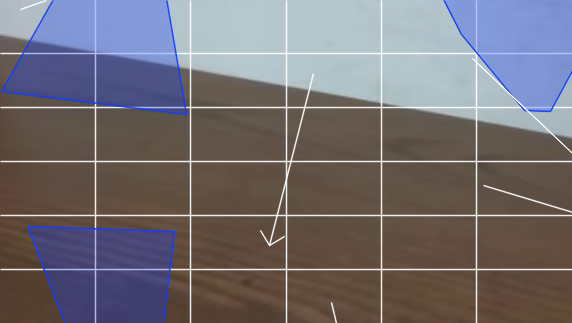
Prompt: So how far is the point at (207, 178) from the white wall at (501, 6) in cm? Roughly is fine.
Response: Approximately 35 centimetres.

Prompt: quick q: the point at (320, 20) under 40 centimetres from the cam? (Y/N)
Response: N

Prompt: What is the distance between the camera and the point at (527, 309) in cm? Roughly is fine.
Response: It's 33 centimetres away.

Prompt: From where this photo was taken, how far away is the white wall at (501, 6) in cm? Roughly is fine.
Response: I'd say 53 centimetres.

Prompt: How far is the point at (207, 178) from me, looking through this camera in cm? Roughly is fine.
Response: Around 46 centimetres.

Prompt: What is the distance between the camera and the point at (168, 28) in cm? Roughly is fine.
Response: It's roughly 65 centimetres from the lens.

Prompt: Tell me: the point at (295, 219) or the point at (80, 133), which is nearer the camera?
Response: That would be the point at (295, 219).

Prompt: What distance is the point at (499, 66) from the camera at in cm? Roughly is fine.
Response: Estimated at 56 centimetres.

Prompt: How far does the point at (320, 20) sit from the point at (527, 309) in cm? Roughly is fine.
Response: They're about 38 centimetres apart.

